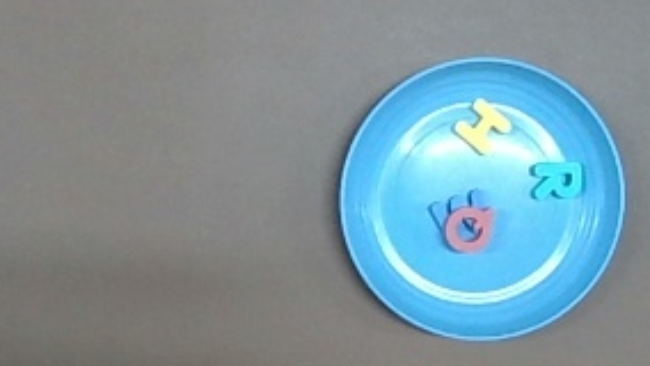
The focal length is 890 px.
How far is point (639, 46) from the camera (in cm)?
63.1
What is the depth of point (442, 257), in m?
0.637
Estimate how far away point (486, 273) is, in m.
0.637
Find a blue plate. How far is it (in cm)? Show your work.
Location: (481, 177)
Opposite edges: (342, 199), (623, 199)
Apparent size = 623 − 342 = 281 px
True size ≈ 19.7 cm
Depth = focal length × true size ÷ apparent size = 890 × 19.7 ÷ 281 = 62.4 cm
